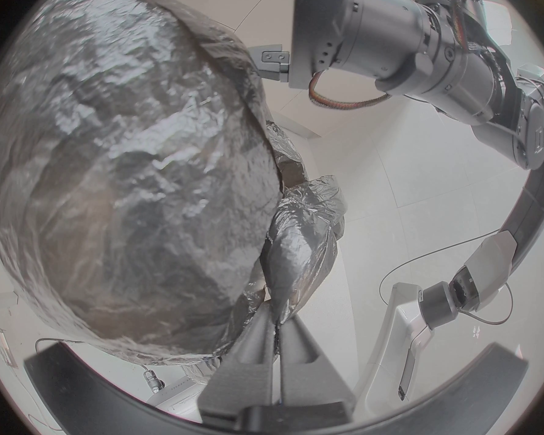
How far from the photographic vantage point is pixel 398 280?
66.8cm

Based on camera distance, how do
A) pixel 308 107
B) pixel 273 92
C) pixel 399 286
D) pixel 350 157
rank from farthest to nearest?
pixel 350 157, pixel 308 107, pixel 273 92, pixel 399 286

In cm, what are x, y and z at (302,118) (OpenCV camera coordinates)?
(16.6, -53.9, 77.3)

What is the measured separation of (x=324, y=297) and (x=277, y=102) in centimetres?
98.2

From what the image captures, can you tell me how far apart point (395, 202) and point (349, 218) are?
10.86 inches

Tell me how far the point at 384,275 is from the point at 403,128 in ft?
2.61

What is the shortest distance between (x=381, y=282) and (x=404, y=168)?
62.9cm

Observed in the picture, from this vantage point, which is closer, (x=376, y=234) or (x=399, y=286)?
(x=399, y=286)

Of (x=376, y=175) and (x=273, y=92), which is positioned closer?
(x=273, y=92)

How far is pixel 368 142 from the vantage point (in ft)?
2.47

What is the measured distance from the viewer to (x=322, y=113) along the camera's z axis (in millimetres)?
740

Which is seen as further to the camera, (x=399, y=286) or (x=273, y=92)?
(x=273, y=92)

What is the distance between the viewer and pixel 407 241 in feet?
2.11

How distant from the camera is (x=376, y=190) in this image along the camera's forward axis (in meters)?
0.75

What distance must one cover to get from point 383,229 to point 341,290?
1.406 ft

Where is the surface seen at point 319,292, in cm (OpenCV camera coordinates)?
(23.8, 37.3, 72.5)

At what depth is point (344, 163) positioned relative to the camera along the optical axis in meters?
0.88

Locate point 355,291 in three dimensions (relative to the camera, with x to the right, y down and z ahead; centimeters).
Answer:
(52.3, 46.3, 85.9)

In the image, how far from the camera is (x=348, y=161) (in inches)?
33.84

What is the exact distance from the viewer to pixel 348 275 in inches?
35.22

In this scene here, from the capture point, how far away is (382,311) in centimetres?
72.6

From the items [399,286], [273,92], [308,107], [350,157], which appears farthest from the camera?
[350,157]

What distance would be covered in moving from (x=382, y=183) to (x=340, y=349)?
99.0cm
